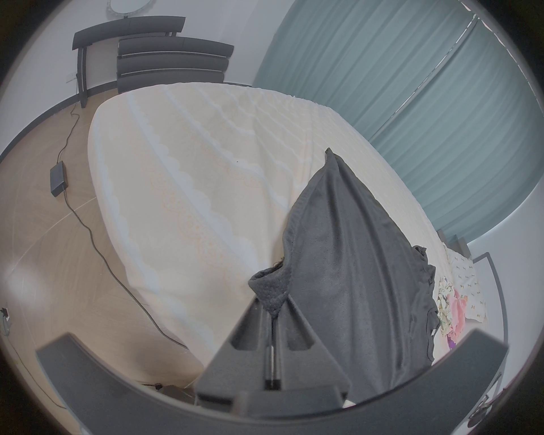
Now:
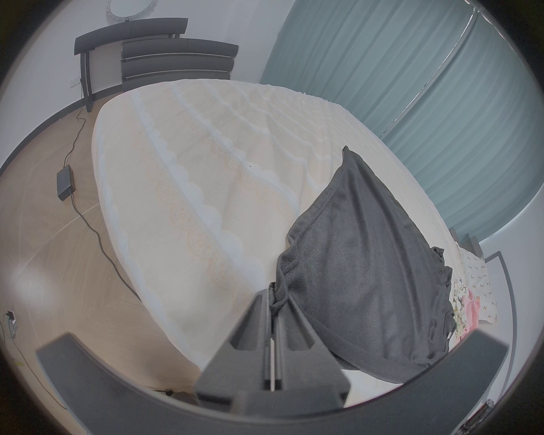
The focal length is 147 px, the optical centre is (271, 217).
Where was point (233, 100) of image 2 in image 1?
[223, 104]
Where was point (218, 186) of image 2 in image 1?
[206, 181]
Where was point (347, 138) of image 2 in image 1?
[332, 141]
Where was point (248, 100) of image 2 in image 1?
[237, 103]
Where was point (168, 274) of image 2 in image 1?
[160, 253]
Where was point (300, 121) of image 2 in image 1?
[286, 124]
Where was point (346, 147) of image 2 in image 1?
[329, 149]
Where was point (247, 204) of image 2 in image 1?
[230, 197]
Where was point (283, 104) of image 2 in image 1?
[271, 108]
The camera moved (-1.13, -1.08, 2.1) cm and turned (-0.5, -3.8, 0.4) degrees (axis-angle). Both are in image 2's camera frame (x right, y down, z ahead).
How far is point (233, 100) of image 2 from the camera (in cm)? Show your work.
Match in image 1: (223, 104)
Lens distortion: too large to triangulate
Depth by eye ~ 25.0 cm
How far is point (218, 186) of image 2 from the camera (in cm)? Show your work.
Match in image 1: (206, 181)
Lens distortion: small
With the camera's turn undone = (206, 181) rotated by (0.5, 3.8, -0.4) degrees = (217, 181)
Parallax in y = 181 - 186 = -5 px, too small to triangulate
Depth by eye ~ 13.8 cm
